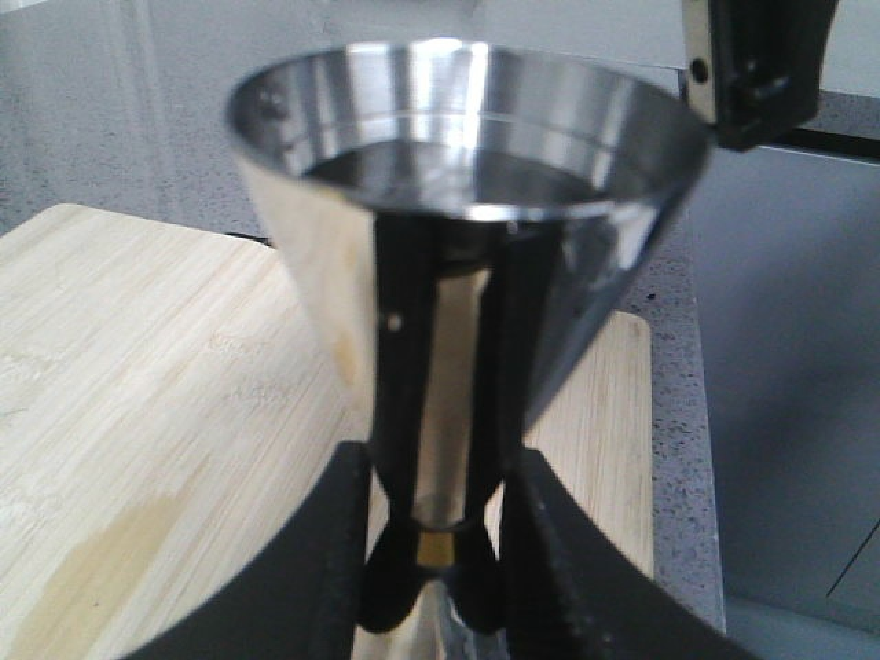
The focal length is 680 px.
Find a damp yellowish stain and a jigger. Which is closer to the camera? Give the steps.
Damp yellowish stain: at (99, 574), depth ≈ 17.2 cm
Jigger: at (497, 281), depth ≈ 7.1 cm
Comparison: 7.1 < 17.2
Closer to the camera: jigger
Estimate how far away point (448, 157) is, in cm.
12.8
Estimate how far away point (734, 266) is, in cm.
71.1
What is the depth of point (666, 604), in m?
0.07
